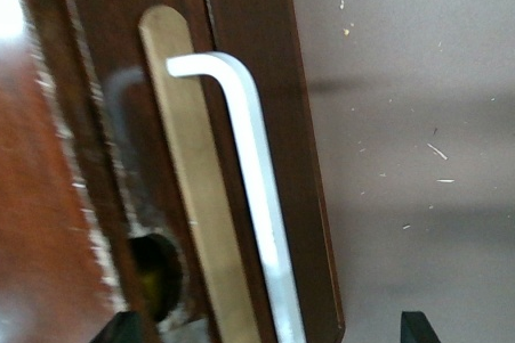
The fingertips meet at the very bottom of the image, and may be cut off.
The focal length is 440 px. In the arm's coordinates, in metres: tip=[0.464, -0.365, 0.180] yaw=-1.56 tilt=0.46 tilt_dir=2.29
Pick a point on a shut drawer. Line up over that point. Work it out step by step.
Shut drawer: at (239, 21)
Where the gripper would land: (375, 155)
Offset right in the image ≈ -0.061 m
Offset up in the image ≈ 0.102 m
Image right, in the arm's axes = (cos(yaw), sin(yaw)) = (cos(-1.56), sin(-1.56)) = (0.011, -1.000)
Image up, in the arm's axes = (-sin(yaw), cos(yaw)) = (1.000, 0.011)
Move = offset right × image right + offset up × image up = -0.061 × (0.011, -1.000) + 0.102 × (1.000, 0.011) = (0.101, 0.062) m
Goal = tip + move = (0.464, -0.365) + (0.101, 0.062) = (0.565, -0.303) m
Length of the move = √(0.101² + 0.062²) = 0.119 m
Lined up already (within 0.02 m)? 0.119 ≥ 0.02, so no
